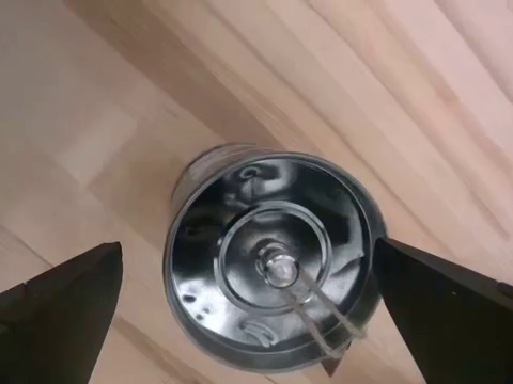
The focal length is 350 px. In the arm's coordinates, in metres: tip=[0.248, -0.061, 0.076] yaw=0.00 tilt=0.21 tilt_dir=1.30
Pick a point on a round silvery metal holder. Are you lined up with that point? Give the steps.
Round silvery metal holder: at (273, 261)
Where the gripper would land: (248, 243)
Gap right in the picture ≈ 0.008 m
Gap up in the picture ≈ -0.005 m
Picture right, in the arm's axes = (cos(yaw), sin(yaw)) = (cos(0.00), sin(0.00)) = (1.000, 0.000)
Picture up, in the arm's axes = (-sin(yaw), cos(yaw)) = (0.000, 1.000)
Move = gap right × picture right + gap up × picture up = 0.008 × (1.000, 0.000) + (-0.005) × (0.000, 1.000) = (0.008, -0.005) m
Target = tip + move = (0.248, -0.061) + (0.008, -0.005) = (0.256, -0.066) m
Distance to move = √(0.008² + (-0.005)²) = 0.009 m
Lined up (within 0.02 m)? 0.009 < 0.02, so yes
